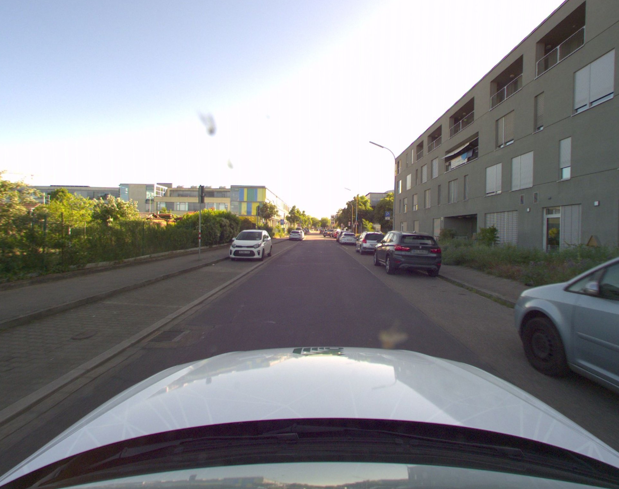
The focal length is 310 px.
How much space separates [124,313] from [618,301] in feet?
22.3

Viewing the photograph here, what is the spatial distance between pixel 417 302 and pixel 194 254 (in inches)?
488

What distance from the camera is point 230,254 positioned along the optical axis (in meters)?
17.1

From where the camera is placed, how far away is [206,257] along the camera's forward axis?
48.8ft

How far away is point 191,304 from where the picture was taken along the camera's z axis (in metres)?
6.65

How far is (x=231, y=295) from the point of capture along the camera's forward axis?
773 cm

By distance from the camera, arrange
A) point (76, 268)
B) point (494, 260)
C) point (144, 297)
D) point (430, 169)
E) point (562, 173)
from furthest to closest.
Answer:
1. point (430, 169)
2. point (562, 173)
3. point (494, 260)
4. point (76, 268)
5. point (144, 297)

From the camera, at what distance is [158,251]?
1338 cm

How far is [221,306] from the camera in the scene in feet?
21.7

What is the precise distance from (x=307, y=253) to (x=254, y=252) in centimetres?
579

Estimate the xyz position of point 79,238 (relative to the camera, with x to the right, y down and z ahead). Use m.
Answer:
(-6.42, -0.19, 8.78)

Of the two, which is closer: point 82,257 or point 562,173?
point 82,257

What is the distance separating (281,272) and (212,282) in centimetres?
296

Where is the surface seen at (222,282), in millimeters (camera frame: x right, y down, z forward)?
(-2546, 1085, 9221)

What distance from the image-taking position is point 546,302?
3493 millimetres

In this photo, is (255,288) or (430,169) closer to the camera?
(255,288)

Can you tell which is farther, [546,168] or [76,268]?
[546,168]

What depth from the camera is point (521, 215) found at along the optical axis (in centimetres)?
2188

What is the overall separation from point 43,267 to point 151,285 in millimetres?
2473

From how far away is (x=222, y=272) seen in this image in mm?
11347

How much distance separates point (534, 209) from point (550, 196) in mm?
1586

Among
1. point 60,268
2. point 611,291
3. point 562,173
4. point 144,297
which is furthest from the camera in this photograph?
point 562,173

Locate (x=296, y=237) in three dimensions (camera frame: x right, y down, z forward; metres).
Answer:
(-1.75, -0.94, 43.65)
